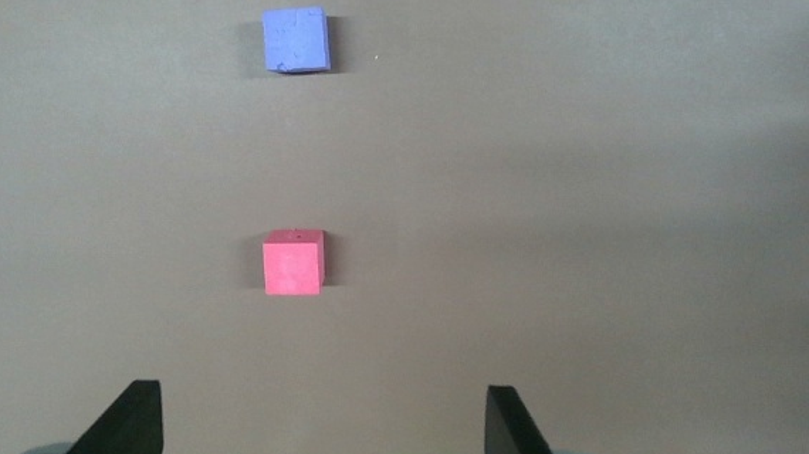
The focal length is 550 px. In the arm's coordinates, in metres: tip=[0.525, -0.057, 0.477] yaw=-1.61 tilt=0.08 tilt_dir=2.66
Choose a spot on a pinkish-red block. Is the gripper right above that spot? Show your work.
Pinkish-red block: pixel (293, 251)
Where the gripper would land: (364, 196)
Gap right in the picture ≈ -0.077 m
Gap up in the picture ≈ -0.052 m
Picture right, in the arm's axes = (cos(yaw), sin(yaw)) = (cos(-1.61), sin(-1.61)) = (-0.039, -0.999)
Picture up, in the arm's axes = (-sin(yaw), cos(yaw)) = (0.999, -0.039)
Move = gap right × picture right + gap up × picture up = -0.077 × (-0.039, -0.999) + (-0.052) × (0.999, -0.039) = (-0.049, 0.079) m
New position = tip + move = (0.525, -0.057) + (-0.049, 0.079) = (0.476, 0.022) m
Distance to move = √((-0.049)² + 0.079²) = 0.093 m
Lined up (within 0.02 m)? 0.093 ≥ 0.02, so no
